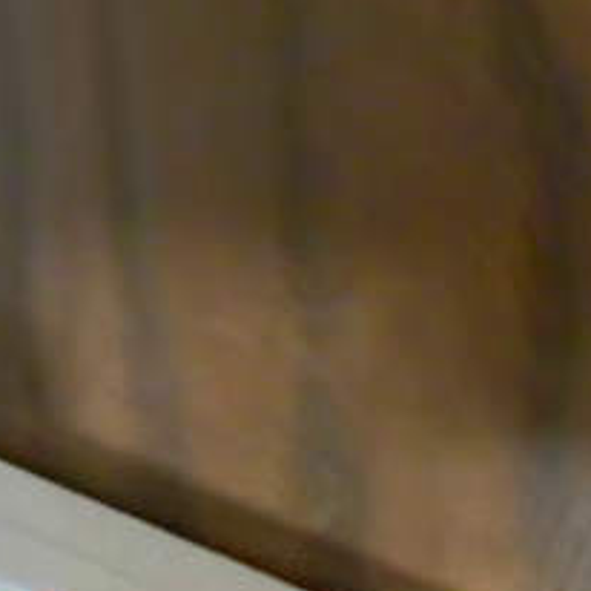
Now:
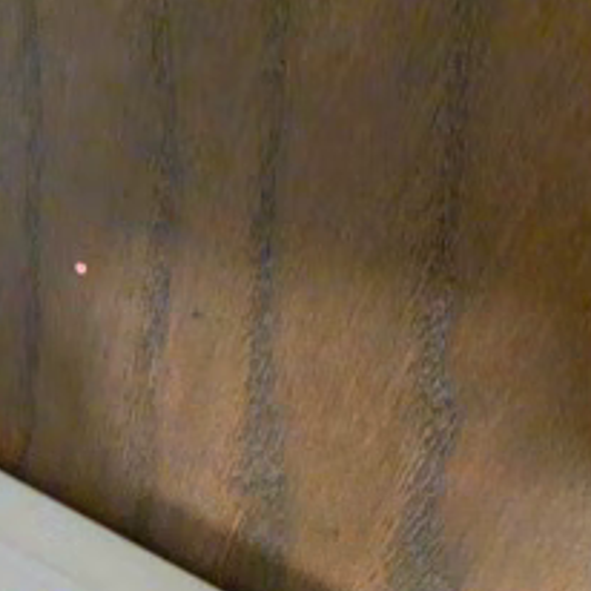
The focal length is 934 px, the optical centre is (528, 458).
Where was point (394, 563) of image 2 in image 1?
[294, 466]
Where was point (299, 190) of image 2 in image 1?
[140, 72]
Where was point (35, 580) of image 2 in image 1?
out of view
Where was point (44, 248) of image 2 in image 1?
out of view
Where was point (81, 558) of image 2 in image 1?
out of view
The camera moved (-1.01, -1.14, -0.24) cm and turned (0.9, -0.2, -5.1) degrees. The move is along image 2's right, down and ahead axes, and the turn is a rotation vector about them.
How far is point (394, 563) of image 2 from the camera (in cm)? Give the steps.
In image 1: (294, 466)
Lens distortion: small
Corrected for the turn = (294, 466) rotated by (-0.9, 0.2, 5.1) degrees = (297, 460)
Shift in y = 460 - 563 = -103 px
Pixels from centre = 460 - 458 = 2 px
Depth = (focal length * move down - pixels from centre * move ahead) / shift = (934 * (-1.14) - 2 * (-0.24)) / (-103) = (-1064.76 - (-0.48)) / (-103) = -1064.28 / (-103) = 10.3 cm
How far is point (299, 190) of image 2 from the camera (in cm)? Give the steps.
In image 1: (140, 72)
Lens distortion: small
Corrected for the turn = (140, 72) rotated by (-0.9, 0.2, 5.1) degrees = (181, 57)
Shift in y = 57 - 190 = -133 px
Pixels from centre = 57 - 458 = -401 px
Depth = (focal length * move down - pixels from centre * move ahead) / shift = (934 * (-1.14) - (-401) * (-0.24)) / (-133) = (-1064.76 - 96.24) / (-133) = -1161 / (-133) = 8.7 cm
